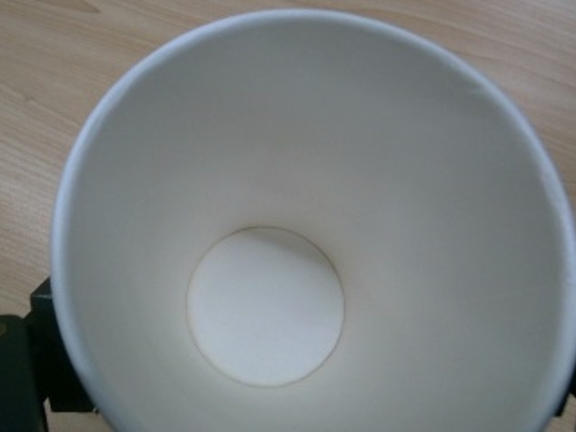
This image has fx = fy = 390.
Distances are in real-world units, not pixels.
Straight-line distance, the point at (18,254) to the point at (441,17): 9.6 inches.
The vector from the point at (9,139) to the point at (9,233) has a length of 1.8 inches.
The Euclidean distance from the point at (544,132) to the point at (74,33) measures 9.4 inches.
Along the camera's viewing axis, the point at (9,233) is 5.7 inches out.
The point at (544,132) lies at roughly 8.0 inches from the camera.
